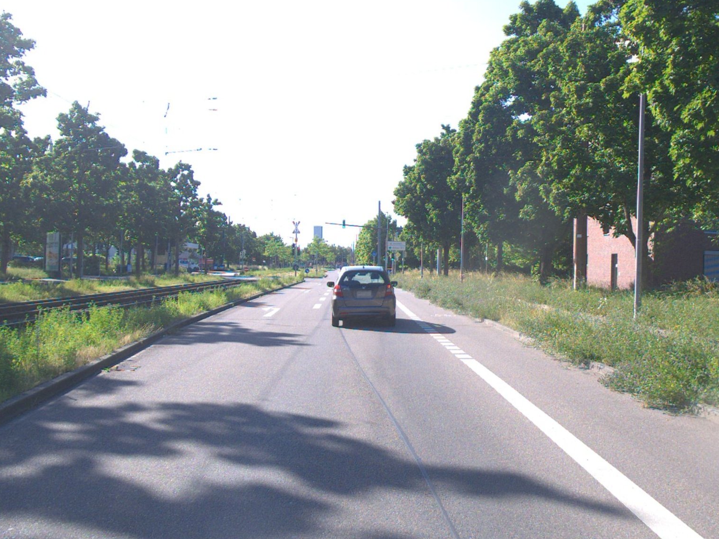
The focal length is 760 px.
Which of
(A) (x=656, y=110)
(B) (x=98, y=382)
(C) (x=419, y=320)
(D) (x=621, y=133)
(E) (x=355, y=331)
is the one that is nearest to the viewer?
(B) (x=98, y=382)

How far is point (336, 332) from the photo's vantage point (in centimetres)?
1794

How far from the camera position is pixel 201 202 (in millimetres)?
75182

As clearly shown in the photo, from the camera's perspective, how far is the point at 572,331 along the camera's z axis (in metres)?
12.3

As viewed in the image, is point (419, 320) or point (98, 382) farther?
point (419, 320)

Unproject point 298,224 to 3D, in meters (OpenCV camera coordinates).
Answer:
(-6.09, -4.30, 76.93)

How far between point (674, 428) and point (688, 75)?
282 inches

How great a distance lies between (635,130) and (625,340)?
14.5 metres

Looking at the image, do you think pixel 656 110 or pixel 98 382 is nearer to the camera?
pixel 98 382

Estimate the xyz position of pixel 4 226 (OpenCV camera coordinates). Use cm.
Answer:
(-2948, -343, 6516)

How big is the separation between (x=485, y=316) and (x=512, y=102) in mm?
16594

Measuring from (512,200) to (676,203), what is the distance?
10.9 m

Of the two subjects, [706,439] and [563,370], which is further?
[563,370]

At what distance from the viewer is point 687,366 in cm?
859

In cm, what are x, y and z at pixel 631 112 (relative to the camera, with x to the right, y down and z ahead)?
(872, -480, 2400)

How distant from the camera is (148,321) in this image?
17.2 meters

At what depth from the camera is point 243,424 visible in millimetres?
7451

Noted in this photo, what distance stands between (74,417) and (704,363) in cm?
694

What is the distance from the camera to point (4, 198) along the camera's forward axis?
206ft

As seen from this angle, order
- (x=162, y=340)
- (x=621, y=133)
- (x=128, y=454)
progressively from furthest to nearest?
1. (x=621, y=133)
2. (x=162, y=340)
3. (x=128, y=454)

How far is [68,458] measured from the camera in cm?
625

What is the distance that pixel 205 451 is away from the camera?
645 centimetres

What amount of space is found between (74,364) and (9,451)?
13.8 ft
